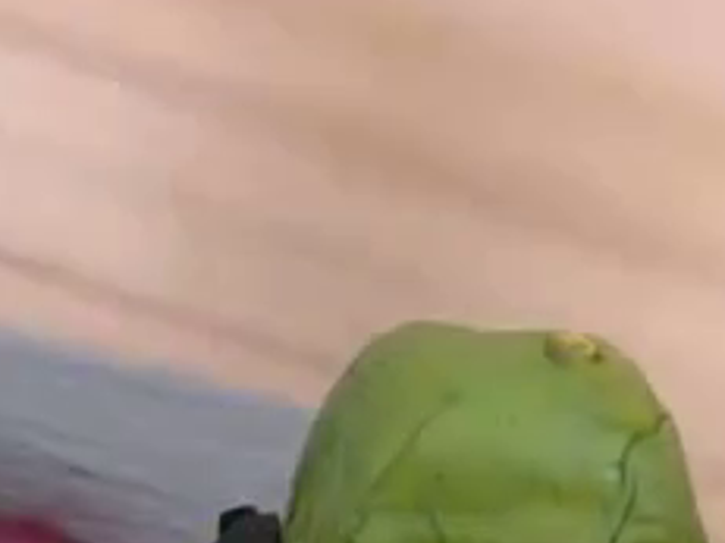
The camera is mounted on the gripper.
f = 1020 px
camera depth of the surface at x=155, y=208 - 20 centimetres
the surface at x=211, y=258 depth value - 20 centimetres
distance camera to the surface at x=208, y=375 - 20 centimetres
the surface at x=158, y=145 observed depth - 20 centimetres
